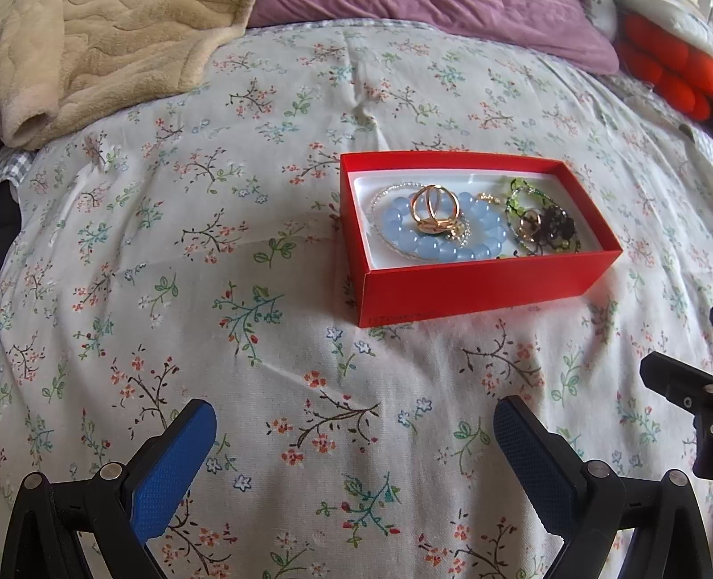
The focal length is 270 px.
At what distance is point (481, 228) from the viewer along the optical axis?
19.4 cm

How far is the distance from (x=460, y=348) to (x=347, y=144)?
0.208 metres

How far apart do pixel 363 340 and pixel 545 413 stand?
0.425ft

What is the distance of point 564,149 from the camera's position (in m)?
0.298

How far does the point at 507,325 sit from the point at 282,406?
15.4cm

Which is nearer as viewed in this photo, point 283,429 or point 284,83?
point 283,429

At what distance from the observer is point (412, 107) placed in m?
0.307

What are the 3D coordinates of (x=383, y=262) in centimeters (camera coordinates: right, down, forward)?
(1.5, -2.0, 17.9)

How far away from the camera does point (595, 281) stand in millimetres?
200

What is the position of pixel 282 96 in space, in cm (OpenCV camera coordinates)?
(-8.3, -22.8, 30.7)

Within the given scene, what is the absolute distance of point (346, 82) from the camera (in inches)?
12.21

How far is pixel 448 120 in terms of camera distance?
305mm

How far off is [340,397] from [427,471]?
0.066 meters

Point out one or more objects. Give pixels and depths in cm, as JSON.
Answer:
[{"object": "floral bedspread", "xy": [276, 187], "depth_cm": 25.1}]

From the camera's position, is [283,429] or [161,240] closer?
[283,429]

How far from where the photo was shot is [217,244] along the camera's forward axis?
22.3 centimetres

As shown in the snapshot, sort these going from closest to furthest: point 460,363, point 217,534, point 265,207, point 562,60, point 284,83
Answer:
1. point 217,534
2. point 460,363
3. point 265,207
4. point 284,83
5. point 562,60

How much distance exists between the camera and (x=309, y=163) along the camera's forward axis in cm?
26.5
